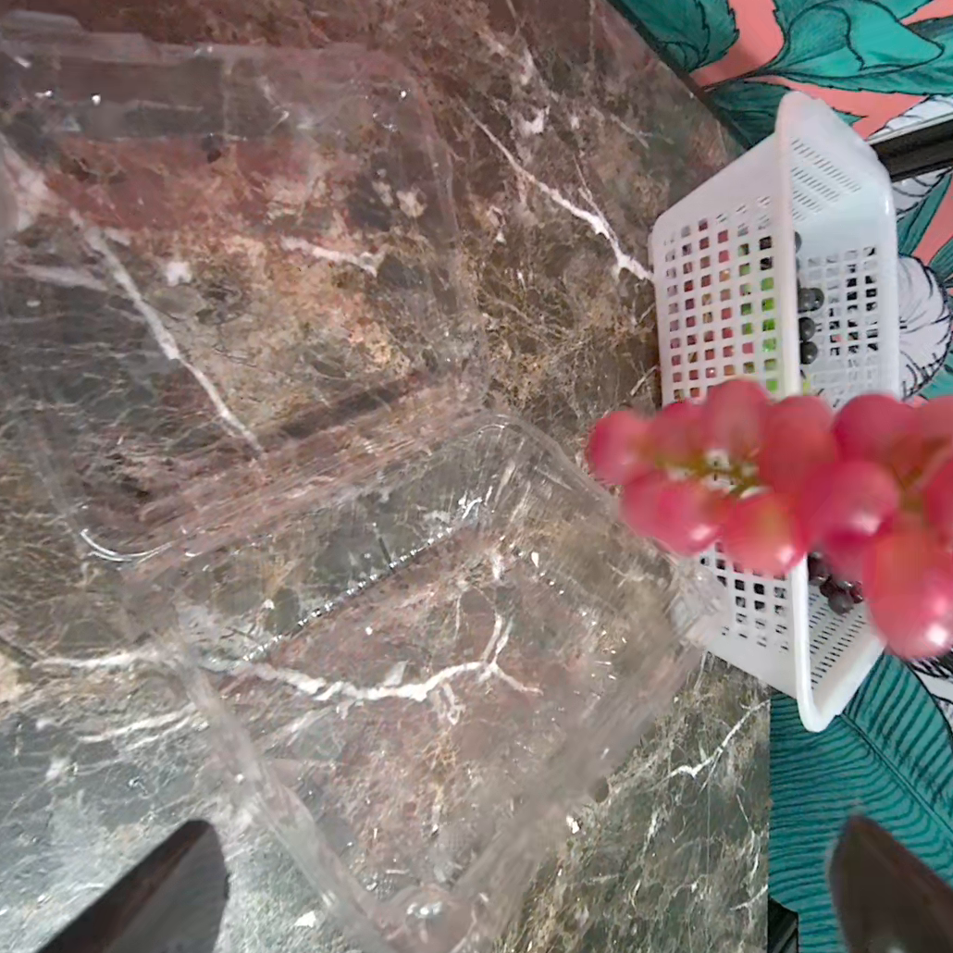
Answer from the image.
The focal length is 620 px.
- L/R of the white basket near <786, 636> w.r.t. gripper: right
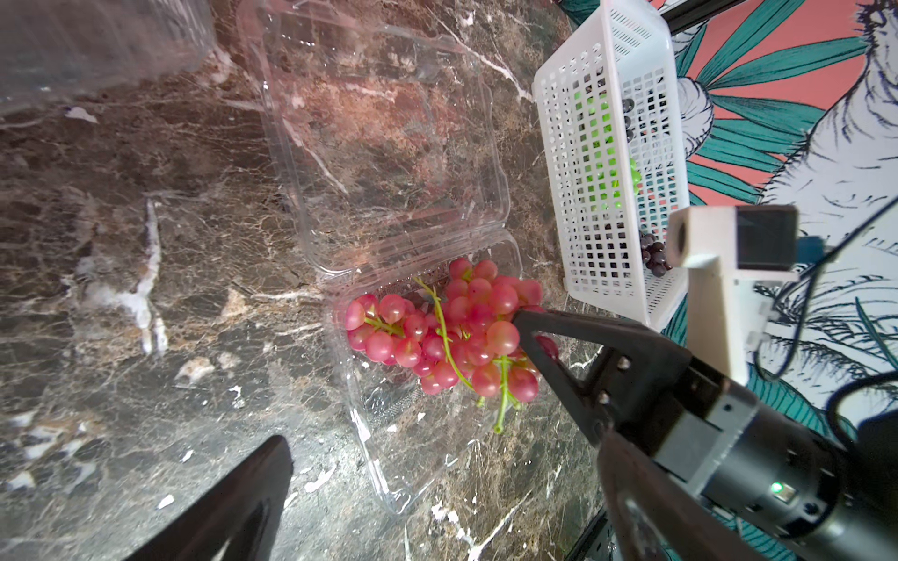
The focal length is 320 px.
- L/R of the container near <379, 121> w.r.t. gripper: left
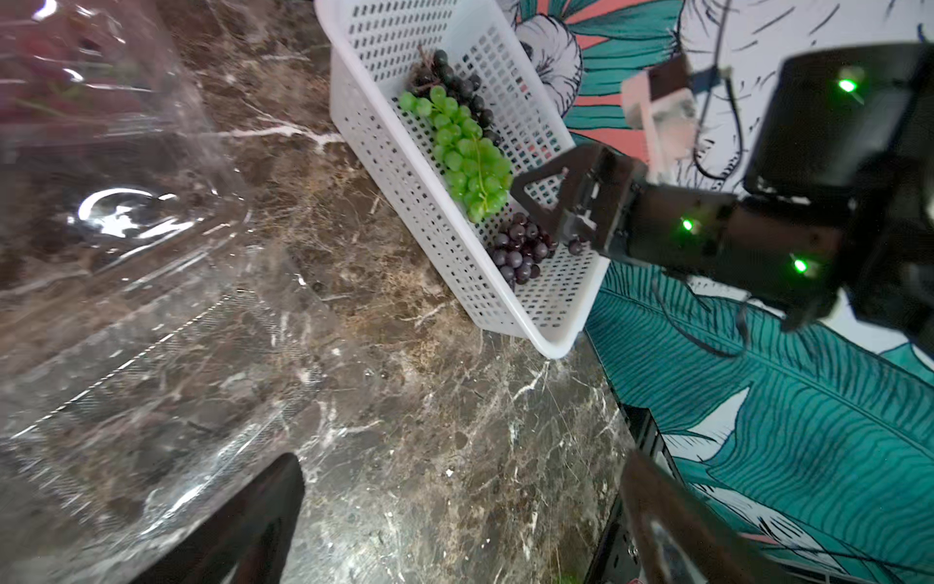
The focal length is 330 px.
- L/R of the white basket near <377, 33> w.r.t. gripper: left
